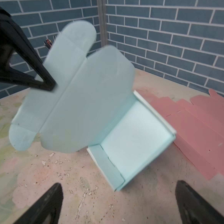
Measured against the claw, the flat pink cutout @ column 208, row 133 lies right.
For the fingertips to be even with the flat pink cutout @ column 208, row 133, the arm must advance 24.9 cm.
